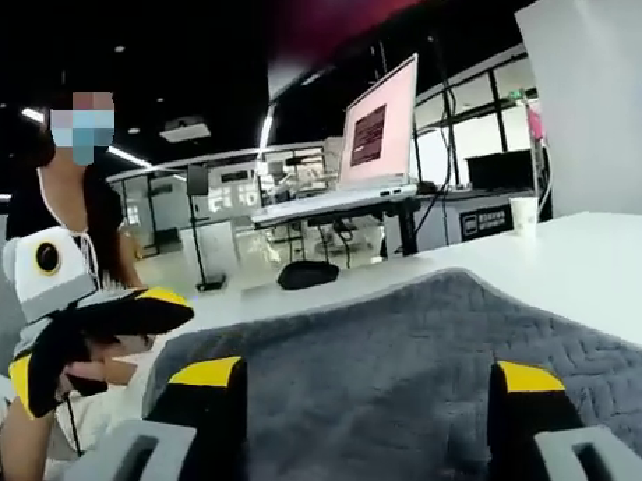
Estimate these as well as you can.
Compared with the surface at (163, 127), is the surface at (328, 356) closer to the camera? yep
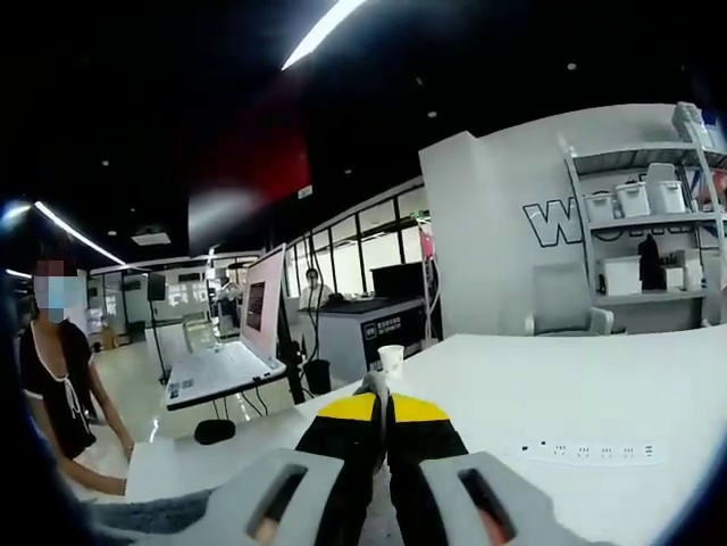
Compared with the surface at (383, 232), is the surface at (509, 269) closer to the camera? yep
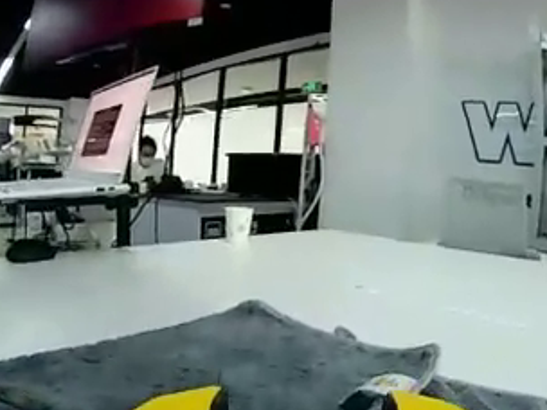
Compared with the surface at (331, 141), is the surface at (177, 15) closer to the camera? yep
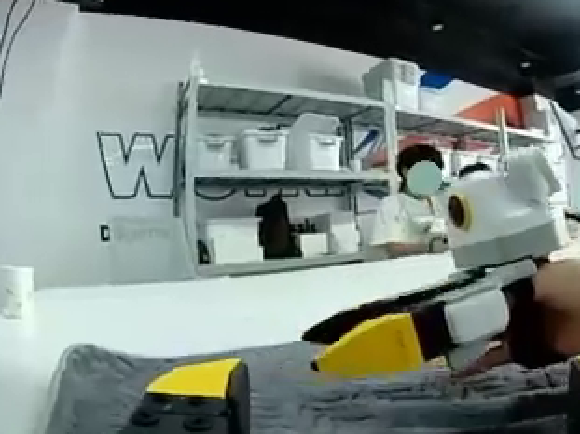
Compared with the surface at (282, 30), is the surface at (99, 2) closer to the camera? yep
